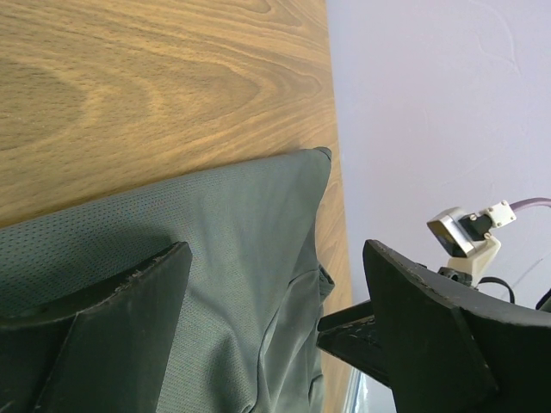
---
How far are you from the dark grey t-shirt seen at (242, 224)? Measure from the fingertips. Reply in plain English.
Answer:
approx 2.8 inches
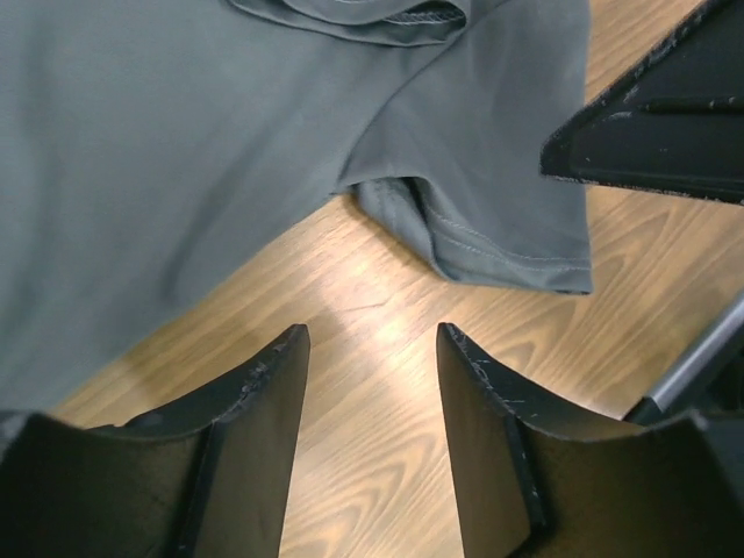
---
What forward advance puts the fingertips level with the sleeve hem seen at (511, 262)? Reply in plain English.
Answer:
2.4 inches forward.
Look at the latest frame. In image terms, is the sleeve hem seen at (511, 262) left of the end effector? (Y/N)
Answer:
N
